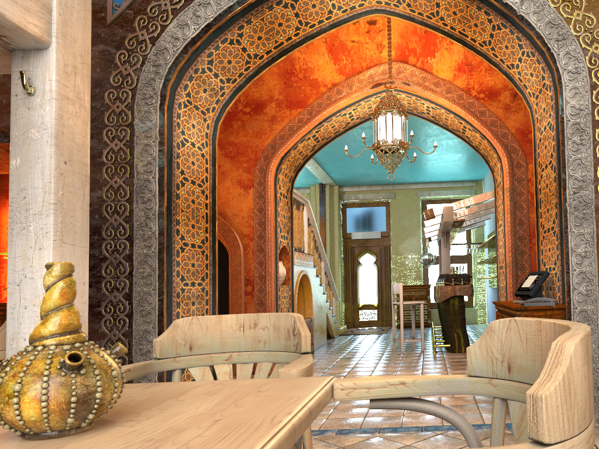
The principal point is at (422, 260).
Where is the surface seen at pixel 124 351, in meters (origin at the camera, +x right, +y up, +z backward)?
(-0.63, -0.20, -1.07)

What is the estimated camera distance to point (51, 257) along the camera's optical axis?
233cm

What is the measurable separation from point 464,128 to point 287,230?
134 inches

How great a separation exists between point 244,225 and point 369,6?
3803 mm

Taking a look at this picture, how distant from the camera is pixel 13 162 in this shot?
2.36 meters

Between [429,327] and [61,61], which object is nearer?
[61,61]

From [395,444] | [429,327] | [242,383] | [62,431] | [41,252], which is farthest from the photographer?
[429,327]

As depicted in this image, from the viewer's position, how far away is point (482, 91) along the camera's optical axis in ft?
25.4

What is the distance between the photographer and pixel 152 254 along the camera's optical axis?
4370mm

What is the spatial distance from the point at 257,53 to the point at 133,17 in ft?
3.83

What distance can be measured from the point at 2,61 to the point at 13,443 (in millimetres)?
2449

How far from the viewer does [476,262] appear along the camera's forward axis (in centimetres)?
1539

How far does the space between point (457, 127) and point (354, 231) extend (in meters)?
7.84

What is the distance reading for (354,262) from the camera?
15677mm

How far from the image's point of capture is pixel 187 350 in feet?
6.90

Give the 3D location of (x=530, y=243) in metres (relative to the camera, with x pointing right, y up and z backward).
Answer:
(1.70, 0.26, -7.62)

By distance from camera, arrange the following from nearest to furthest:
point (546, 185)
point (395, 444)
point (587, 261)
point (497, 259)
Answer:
point (395, 444) < point (587, 261) < point (546, 185) < point (497, 259)

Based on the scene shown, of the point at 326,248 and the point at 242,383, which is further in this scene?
the point at 326,248

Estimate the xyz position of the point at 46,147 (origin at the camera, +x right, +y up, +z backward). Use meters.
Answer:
(-1.77, 0.54, -2.36)

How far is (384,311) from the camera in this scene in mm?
15485

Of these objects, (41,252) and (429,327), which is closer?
(41,252)

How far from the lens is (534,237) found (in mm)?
7622

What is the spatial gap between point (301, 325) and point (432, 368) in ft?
18.8
